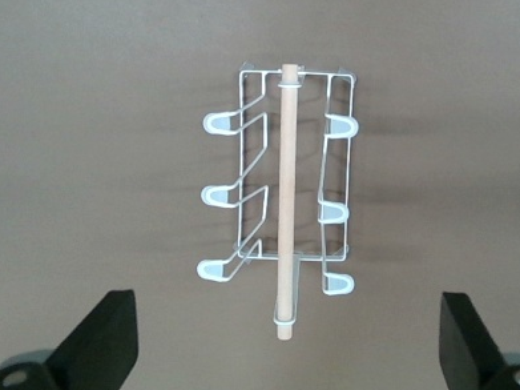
Determine if the end effector, advanced 10cm along its pointing direction, would still be short of the holder at column 285, row 202. Yes or no?
Yes.
Lateral shift needed to align the end effector with the holder at column 285, row 202? Roughly is fine.
Left: 2cm.
